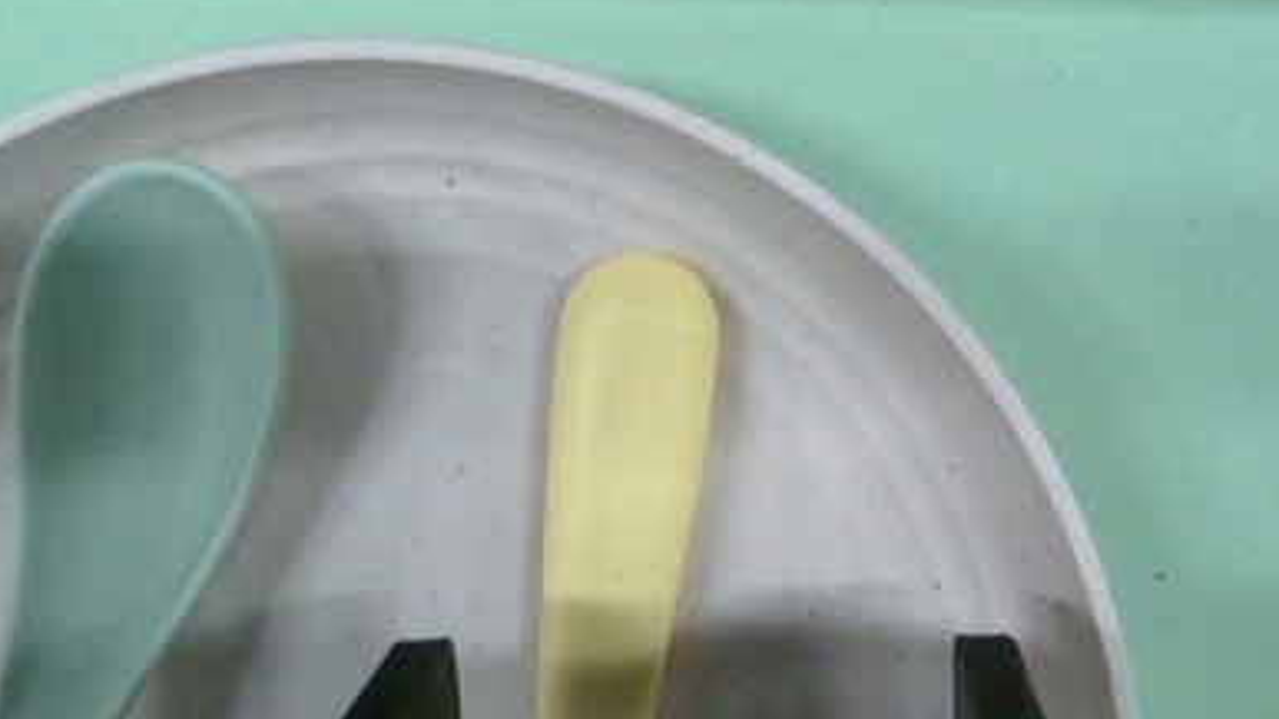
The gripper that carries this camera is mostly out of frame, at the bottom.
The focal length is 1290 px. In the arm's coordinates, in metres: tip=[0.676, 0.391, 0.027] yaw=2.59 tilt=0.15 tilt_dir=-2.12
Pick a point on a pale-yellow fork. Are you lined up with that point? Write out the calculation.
Pale-yellow fork: pixel (627, 485)
Where the gripper would land: (714, 642)
Error right in the picture ≈ -0.012 m
Error up in the picture ≈ 0.023 m
Picture right, in the arm's axes = (cos(yaw), sin(yaw)) = (cos(2.59), sin(2.59)) = (-0.852, 0.524)
Picture up, in the arm's axes = (-sin(yaw), cos(yaw)) = (-0.524, -0.852)
Move = error right × picture right + error up × picture up = -0.012 × (-0.852, 0.524) + 0.023 × (-0.524, -0.852) = (-0.002, -0.026) m
Goal = tip + move = (0.676, 0.391) + (-0.002, -0.026) = (0.674, 0.365) m
Length of the move = √((-0.002)² + (-0.026)²) = 0.026 m
Lined up (within 0.02 m)? 0.026 ≥ 0.02, so no
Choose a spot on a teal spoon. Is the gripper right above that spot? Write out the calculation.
Teal spoon: pixel (127, 419)
Where the gripper would land: (714, 642)
Error right in the picture ≈ -0.076 m
Error up in the picture ≈ 0.036 m
Picture right, in the arm's axes = (cos(yaw), sin(yaw)) = (cos(2.59), sin(2.59)) = (-0.852, 0.524)
Picture up, in the arm's axes = (-sin(yaw), cos(yaw)) = (-0.524, -0.852)
Move = error right × picture right + error up × picture up = -0.076 × (-0.852, 0.524) + 0.036 × (-0.524, -0.852) = (0.046, -0.070) m
Goal = tip + move = (0.676, 0.391) + (0.046, -0.070) = (0.722, 0.321) m
Length of the move = √(0.046² + (-0.070)²) = 0.084 m
Lined up (within 0.02 m)? 0.084 ≥ 0.02, so no
